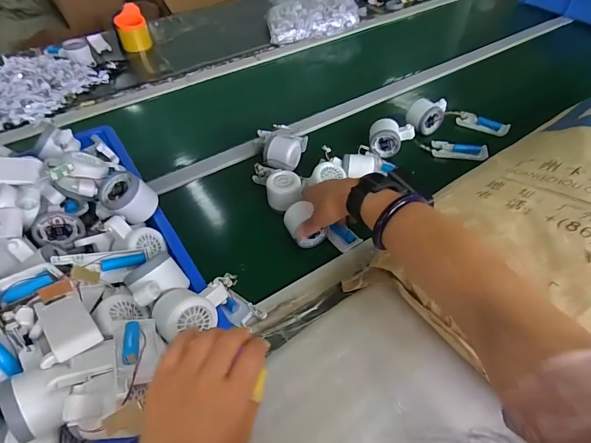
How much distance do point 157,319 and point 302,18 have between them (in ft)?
3.257

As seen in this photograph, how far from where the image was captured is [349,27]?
1097mm

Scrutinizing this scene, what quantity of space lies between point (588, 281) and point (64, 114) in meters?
1.016

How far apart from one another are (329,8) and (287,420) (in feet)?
3.569

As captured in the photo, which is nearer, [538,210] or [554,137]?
[538,210]

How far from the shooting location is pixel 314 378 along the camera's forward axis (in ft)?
1.415

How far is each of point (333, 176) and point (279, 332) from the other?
276 millimetres

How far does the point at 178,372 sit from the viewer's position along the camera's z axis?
0.848 ft

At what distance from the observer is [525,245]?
0.385m

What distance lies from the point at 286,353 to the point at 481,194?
0.332 meters

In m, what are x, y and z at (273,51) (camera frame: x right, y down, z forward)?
(-0.059, -0.472, 1.063)

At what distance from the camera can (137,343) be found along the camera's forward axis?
343mm

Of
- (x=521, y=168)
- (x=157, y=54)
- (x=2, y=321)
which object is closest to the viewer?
(x=2, y=321)

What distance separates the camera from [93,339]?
0.327m

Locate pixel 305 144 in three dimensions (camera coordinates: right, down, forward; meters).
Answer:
(0.022, -0.154, 0.749)

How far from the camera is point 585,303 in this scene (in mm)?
332

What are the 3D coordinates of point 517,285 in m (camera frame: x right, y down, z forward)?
(0.228, 0.067, 0.353)

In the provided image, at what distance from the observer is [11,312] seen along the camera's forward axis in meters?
0.353

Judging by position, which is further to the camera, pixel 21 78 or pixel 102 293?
pixel 21 78

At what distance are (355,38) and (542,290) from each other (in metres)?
1.018

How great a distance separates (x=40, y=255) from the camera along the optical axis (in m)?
0.423

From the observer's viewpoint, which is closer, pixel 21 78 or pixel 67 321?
pixel 67 321

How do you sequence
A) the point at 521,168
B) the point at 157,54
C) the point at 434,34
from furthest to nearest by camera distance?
1. the point at 434,34
2. the point at 157,54
3. the point at 521,168
